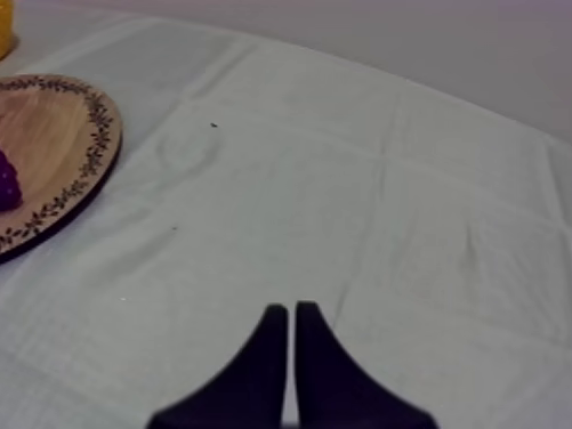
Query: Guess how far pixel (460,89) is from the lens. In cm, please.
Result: I'd say 56.7 cm.
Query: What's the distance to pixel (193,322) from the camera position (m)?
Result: It's about 0.281 m away.
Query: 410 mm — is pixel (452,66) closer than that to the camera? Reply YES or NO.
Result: NO
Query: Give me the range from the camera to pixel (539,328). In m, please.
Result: About 0.321 m.
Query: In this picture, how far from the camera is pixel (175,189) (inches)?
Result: Estimated at 14.1 in.
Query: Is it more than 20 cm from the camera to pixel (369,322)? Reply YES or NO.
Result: YES
